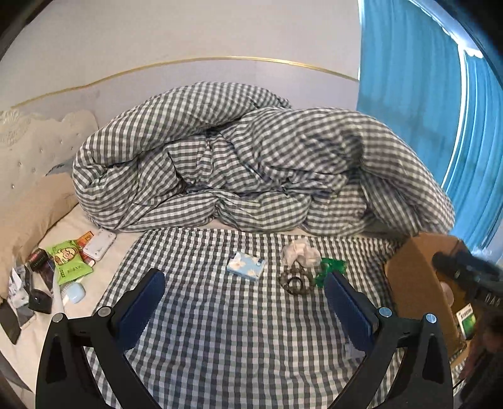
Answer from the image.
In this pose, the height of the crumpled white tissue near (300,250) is 5.6 centimeters.
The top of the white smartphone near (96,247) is 2.5 centimeters above the bed.
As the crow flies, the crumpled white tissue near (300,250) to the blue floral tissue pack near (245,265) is 12.6 centimeters.
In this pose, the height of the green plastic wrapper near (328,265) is 3.5 centimeters.
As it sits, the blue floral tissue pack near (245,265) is 2.1 centimeters tall.
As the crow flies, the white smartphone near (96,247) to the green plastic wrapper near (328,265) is 59.0 centimeters.
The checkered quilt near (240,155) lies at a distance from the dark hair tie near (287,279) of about 31.1 centimeters.
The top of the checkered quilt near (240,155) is 35.1 centimeters above the bed.
